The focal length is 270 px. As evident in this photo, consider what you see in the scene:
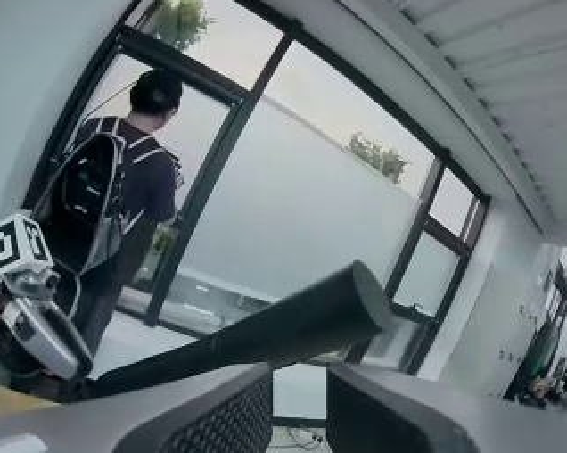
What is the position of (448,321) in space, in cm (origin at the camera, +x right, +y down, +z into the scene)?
(167.8, 97.5, 238.9)

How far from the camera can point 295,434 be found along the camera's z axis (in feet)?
5.166

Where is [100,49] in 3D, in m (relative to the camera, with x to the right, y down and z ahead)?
(-1.044, -1.005, 1.222)

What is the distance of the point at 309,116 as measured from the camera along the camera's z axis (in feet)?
5.970

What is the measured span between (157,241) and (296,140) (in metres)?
1.110

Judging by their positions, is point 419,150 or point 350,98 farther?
point 419,150

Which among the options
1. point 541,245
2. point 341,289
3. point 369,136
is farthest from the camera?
point 541,245

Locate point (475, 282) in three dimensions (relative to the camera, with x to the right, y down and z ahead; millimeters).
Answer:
(1926, 562, 2323)

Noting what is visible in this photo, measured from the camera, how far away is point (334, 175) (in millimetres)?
1909

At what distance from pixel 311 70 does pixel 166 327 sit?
6.561ft

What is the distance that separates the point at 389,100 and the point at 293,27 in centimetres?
94.3

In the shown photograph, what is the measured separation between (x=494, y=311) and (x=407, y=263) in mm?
1024

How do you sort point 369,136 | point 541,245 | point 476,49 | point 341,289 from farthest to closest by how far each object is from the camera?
point 541,245 > point 369,136 > point 476,49 > point 341,289

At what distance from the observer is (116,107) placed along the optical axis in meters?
1.384

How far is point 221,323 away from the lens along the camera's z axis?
1802 millimetres

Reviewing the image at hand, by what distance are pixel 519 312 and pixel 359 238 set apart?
167.4 cm

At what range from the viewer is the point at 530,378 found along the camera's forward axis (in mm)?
2373

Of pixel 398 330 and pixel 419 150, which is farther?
pixel 398 330

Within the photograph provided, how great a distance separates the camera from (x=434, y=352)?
236.4cm

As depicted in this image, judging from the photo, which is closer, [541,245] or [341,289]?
[341,289]

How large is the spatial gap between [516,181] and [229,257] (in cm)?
277.4

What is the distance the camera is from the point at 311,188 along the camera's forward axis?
186.2 cm

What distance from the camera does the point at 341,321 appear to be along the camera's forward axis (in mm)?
132
